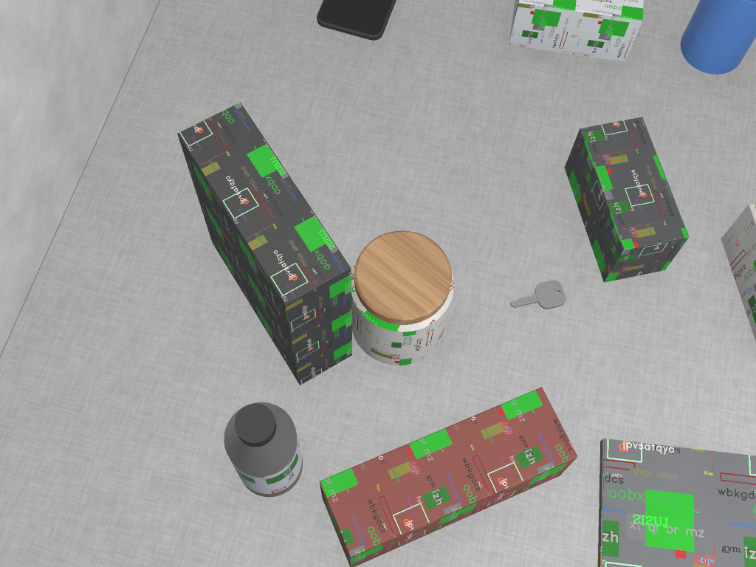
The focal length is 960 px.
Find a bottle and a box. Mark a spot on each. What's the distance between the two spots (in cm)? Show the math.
Bottle: at (264, 449), depth ≈ 72.1 cm
Box: at (446, 476), depth ≈ 76.0 cm
Offset in the image plane ≈ 14.2 cm
Depth offset = 76.0 − 72.1 = 3.9 cm
Distance = √(offset in the image plane² + depth offset²) = √(14.2² + 3.9²) = 14.7 cm
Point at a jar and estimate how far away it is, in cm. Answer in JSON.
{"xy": [401, 297], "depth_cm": 77.8}
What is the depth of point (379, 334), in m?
0.806
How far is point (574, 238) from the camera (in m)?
0.929
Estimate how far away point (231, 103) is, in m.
0.982
